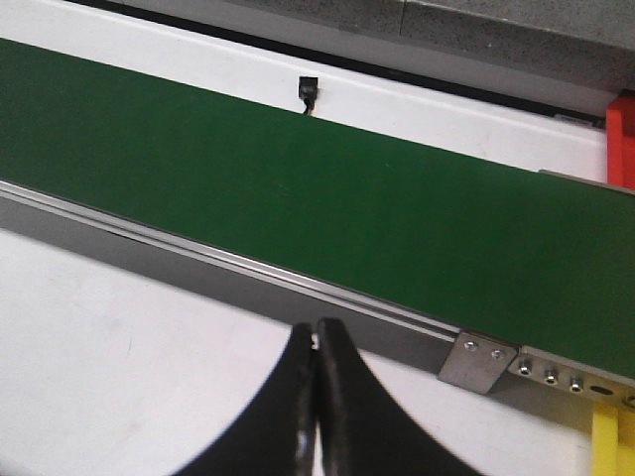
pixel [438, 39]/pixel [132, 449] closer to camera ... Pixel [132, 449]
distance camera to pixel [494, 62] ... 49.7 centimetres
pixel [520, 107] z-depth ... 52.8 centimetres
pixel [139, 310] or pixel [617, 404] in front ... Pixel [617, 404]
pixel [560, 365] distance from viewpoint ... 27.3 centimetres
